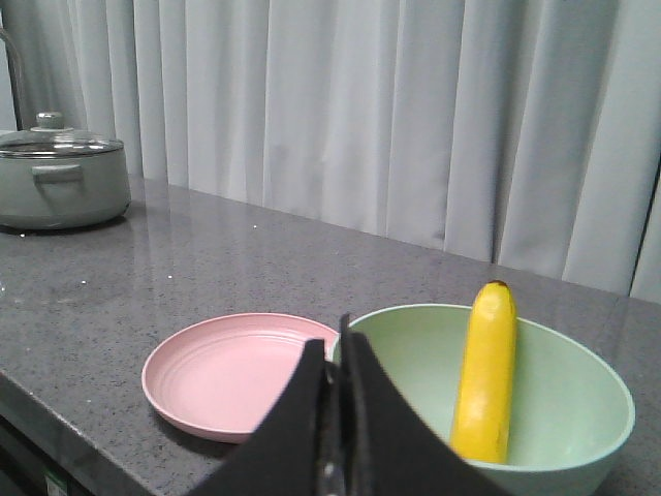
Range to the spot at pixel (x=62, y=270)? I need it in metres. 0.755
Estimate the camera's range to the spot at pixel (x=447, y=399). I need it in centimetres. 44.1
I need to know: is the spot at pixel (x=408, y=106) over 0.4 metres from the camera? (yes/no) Yes.
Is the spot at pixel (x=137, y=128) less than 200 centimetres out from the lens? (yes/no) Yes.
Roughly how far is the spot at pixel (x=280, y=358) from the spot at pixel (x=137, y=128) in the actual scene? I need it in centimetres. 105.3
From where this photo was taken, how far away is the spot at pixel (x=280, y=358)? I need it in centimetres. 53.3
